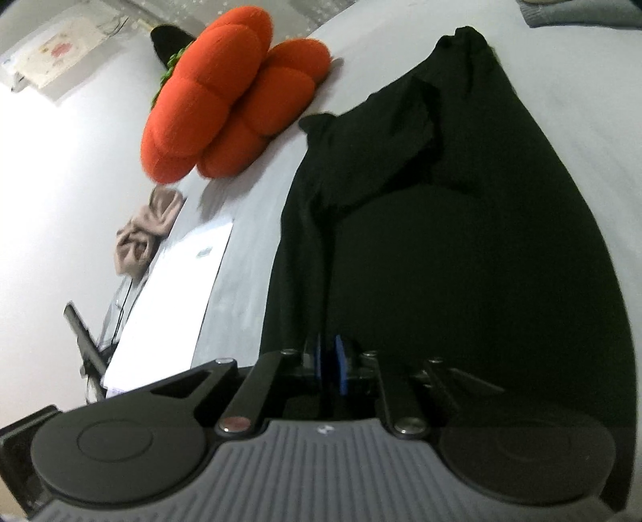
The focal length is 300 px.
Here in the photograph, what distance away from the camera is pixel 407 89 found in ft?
0.632

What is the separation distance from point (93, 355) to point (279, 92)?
1.696 ft

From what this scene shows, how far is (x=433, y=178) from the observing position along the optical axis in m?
0.162

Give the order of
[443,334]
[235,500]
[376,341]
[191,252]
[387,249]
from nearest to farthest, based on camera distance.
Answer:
[235,500] < [443,334] < [376,341] < [387,249] < [191,252]

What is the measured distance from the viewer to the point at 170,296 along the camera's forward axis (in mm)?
362

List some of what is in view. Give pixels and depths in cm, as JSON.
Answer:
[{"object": "beige cloth", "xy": [149, 236], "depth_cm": 72.4}, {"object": "black garment", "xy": [462, 260], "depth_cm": 12.0}, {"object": "white paper sheet", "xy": [172, 298], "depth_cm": 35.7}, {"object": "orange pumpkin cushion", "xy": [228, 104], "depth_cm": 38.1}]

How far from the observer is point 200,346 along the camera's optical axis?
0.942ft

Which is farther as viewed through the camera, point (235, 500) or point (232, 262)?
point (232, 262)

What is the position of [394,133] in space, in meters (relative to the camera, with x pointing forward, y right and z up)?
(0.196, 0.050, 0.096)

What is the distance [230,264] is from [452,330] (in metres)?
0.274

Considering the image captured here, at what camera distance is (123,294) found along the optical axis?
0.851 m

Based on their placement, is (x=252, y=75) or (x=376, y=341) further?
(x=252, y=75)

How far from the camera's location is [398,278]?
0.140m

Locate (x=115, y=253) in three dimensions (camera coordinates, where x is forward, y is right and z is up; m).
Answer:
(0.687, -0.587, 0.038)

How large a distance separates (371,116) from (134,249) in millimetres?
739

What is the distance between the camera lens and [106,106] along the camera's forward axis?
4.708ft

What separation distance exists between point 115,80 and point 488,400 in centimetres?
256.0

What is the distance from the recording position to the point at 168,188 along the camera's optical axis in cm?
76.2
